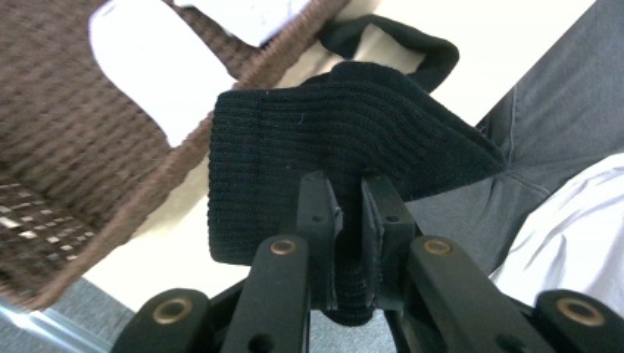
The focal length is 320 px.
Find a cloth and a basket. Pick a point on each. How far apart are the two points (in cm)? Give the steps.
Cloth: pixel (155, 58), depth ≈ 28.5 cm
Basket: pixel (91, 166), depth ≈ 29.6 cm
Gap across the image ≈ 11.7 cm
Depth gap = 29.6 - 28.5 = 1.1 cm
Total distance = √(gap across the image² + depth gap²) = √(11.7² + 1.1²) = 11.8 cm
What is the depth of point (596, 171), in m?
0.432
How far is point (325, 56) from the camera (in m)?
0.314
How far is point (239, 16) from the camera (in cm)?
27.0
